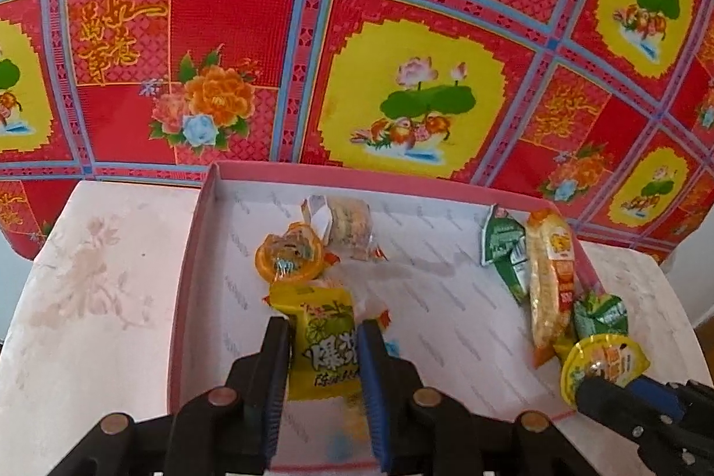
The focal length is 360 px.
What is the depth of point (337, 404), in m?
0.16
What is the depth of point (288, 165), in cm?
22.1
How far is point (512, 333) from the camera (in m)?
0.20
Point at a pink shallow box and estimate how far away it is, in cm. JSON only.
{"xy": [458, 323], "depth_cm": 20.2}
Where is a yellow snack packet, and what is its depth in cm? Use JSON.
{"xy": [322, 366], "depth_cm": 11.3}
